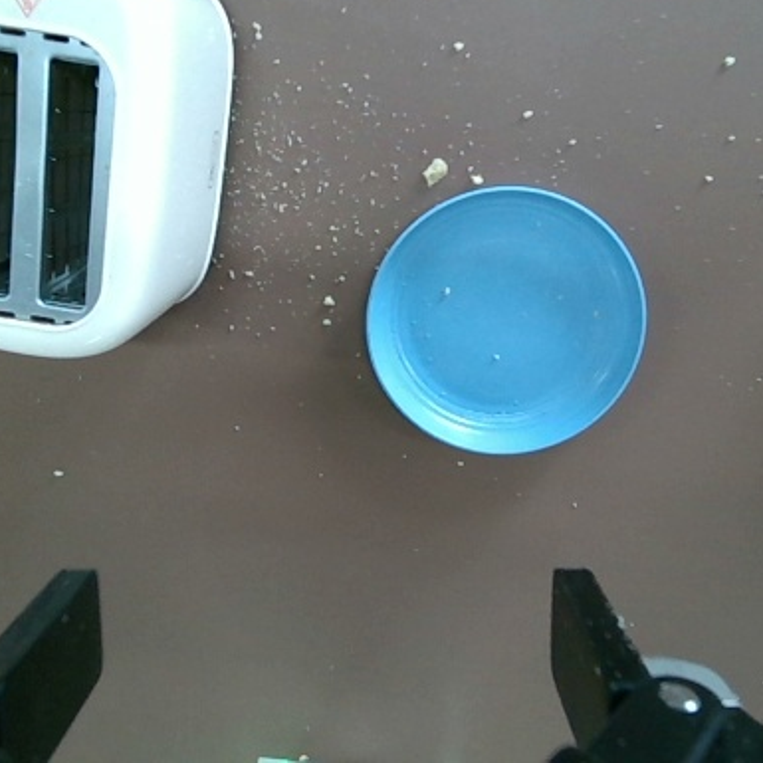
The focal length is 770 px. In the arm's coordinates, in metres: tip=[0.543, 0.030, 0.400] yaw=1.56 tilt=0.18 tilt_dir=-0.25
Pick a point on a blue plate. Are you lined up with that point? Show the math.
Blue plate: pixel (510, 308)
Where the gripper would land: (385, 235)
Error right in the image: about 0.090 m
Error up in the image: about -0.053 m
Image right, in the arm's axes = (cos(yaw), sin(yaw)) = (cos(1.56), sin(1.56)) = (0.011, 1.000)
Image up, in the arm's axes = (-sin(yaw), cos(yaw)) = (-1.000, 0.011)
Move = error right * image right + error up * image up = 0.090 * (0.011, 1.000) + (-0.053) * (-1.000, 0.011) = (0.054, 0.089) m
Target = tip + move = (0.543, 0.030) + (0.054, 0.089) = (0.597, 0.119) m
Length of the move = sqrt(0.054^2 + 0.089^2) = 0.104 m
Lined up (within 0.02 m)? 0.104 >= 0.02, so no
